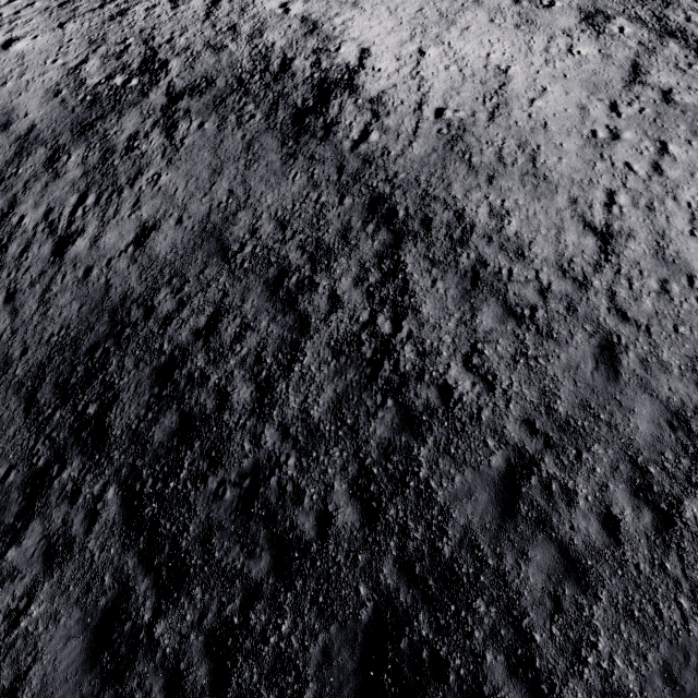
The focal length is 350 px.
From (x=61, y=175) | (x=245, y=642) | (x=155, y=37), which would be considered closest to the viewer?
(x=245, y=642)

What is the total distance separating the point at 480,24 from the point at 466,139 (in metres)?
11.0

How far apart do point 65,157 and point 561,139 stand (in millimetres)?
19711

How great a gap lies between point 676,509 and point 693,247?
7686 millimetres

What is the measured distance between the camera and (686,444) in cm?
755

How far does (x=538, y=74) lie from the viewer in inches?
612

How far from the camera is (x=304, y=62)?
16.8 metres

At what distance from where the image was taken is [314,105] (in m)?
14.9

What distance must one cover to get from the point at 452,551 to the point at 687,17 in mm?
28775

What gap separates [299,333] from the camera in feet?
32.6

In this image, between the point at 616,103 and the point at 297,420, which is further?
the point at 616,103

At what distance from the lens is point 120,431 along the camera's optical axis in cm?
941

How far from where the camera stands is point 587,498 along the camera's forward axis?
7.27m

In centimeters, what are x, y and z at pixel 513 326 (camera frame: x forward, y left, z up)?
(931, -438, 60)

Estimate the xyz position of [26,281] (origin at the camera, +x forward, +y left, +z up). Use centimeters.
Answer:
(1198, 1107, 230)

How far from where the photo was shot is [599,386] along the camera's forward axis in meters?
8.33

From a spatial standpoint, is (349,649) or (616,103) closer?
(349,649)

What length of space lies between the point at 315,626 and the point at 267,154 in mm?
14957

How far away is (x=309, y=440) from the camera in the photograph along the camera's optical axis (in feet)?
28.2

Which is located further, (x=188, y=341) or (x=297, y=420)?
(x=188, y=341)

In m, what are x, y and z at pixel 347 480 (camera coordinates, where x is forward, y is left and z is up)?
(8.08, 0.04, -3.04)

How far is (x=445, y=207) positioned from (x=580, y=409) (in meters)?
7.30

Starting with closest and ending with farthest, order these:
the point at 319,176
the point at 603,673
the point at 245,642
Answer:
the point at 603,673 → the point at 245,642 → the point at 319,176
